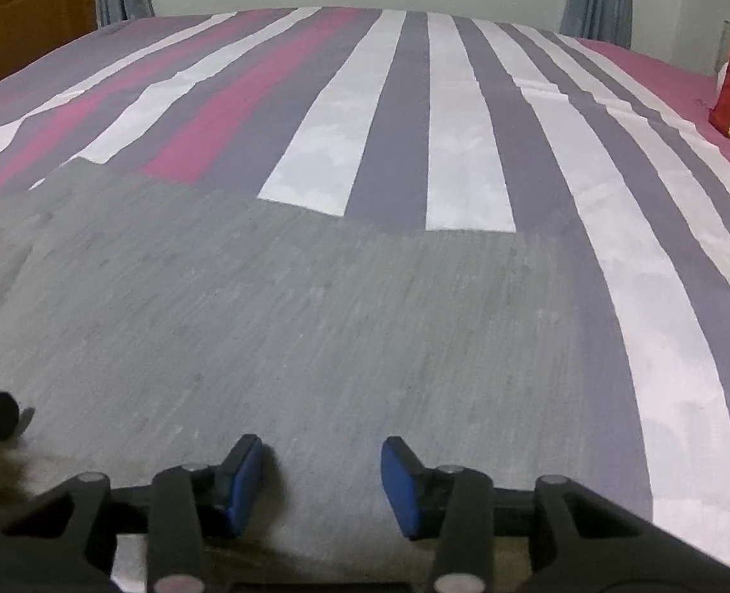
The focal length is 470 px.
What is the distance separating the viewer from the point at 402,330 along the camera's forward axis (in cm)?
19.7

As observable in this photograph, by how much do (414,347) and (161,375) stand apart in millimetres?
103

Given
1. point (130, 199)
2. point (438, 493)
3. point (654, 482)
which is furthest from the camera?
point (130, 199)

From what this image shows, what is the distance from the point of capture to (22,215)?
0.262 metres

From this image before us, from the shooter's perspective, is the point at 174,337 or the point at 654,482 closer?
the point at 654,482

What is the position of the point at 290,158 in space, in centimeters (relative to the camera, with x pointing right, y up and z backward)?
(-5.1, 9.9, -32.2)

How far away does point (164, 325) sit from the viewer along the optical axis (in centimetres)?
19.3

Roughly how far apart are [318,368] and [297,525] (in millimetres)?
66

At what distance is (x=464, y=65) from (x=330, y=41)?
22.0 centimetres

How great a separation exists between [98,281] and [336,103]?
28.7 centimetres

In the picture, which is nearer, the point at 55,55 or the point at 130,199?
the point at 130,199

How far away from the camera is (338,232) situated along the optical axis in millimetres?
246

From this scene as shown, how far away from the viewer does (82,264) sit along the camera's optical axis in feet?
0.725

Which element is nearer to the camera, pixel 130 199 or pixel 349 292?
pixel 349 292

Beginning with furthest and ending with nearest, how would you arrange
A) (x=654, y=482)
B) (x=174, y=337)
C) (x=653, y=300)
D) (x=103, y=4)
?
1. (x=103, y=4)
2. (x=653, y=300)
3. (x=174, y=337)
4. (x=654, y=482)

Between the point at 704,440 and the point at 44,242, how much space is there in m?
0.366

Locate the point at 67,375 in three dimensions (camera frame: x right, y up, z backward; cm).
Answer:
(-12.6, -3.1, -16.9)

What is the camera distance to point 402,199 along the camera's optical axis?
0.932ft

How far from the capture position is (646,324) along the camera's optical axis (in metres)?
0.213

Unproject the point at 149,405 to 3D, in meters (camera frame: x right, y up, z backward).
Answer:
(-0.082, -0.041, -0.163)

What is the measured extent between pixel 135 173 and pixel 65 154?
0.133 metres

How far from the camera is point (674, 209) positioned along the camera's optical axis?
1.014 feet

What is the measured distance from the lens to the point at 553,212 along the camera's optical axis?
0.286 m
